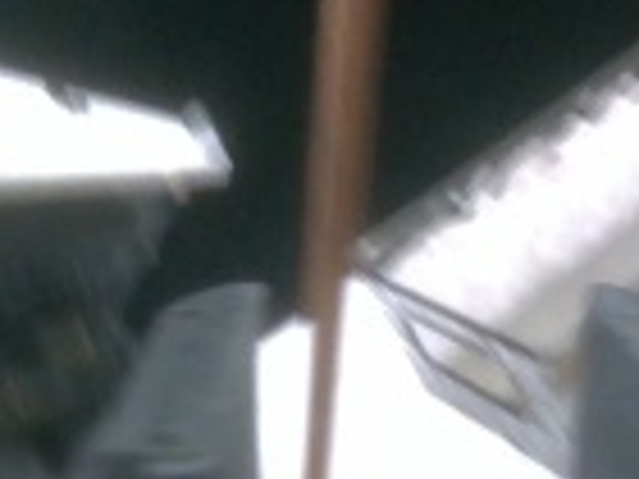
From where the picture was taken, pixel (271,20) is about one hundred thirty-two centimetres away.
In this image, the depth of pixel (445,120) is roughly one hundred forty-four centimetres.
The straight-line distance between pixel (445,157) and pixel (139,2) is forty-eight centimetres.
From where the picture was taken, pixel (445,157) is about one hundred forty-five centimetres away.
